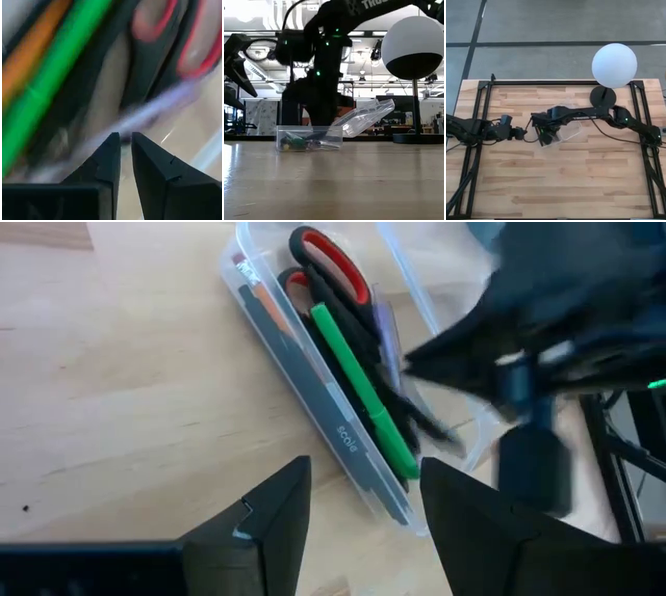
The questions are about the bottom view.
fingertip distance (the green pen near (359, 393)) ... 9.5 centimeters.
